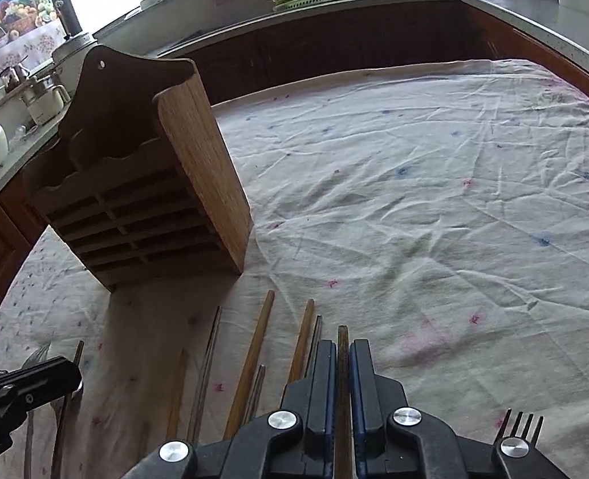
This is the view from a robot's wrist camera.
**How far away from the viewer does the surface at (551,329) sit?**
Approximately 15.1cm.

**Can you tell how far the surface at (170,122) is from the camera?**
18.2cm from the camera.

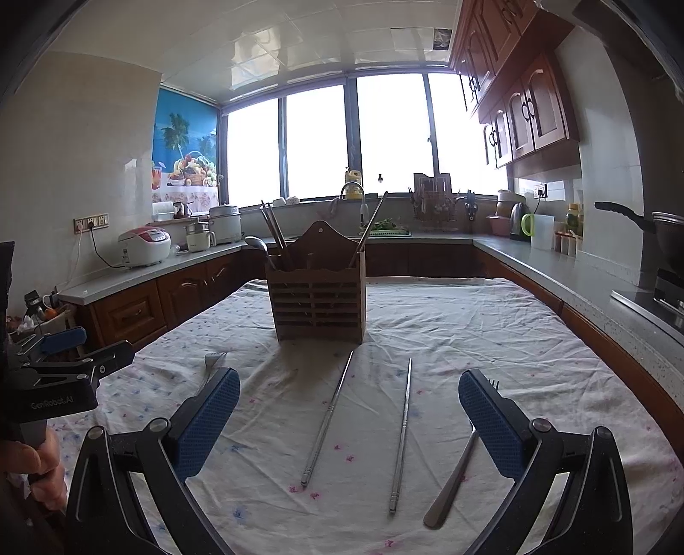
**How far away from the viewer does the surface at (314,93) sit?**
Approximately 188.3cm.

**Can you tell how far the surface at (355,332) is from the camera?**
39.6cm from the camera.

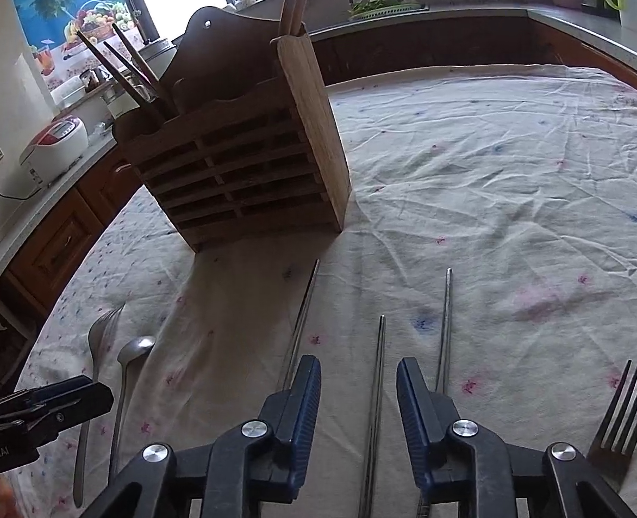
**How far away from the viewer does the surface at (143,216) sit?**
Approximately 40.3cm.

**Can you tell how far the surface at (161,364) is from the camera?**
20.5cm from the camera.

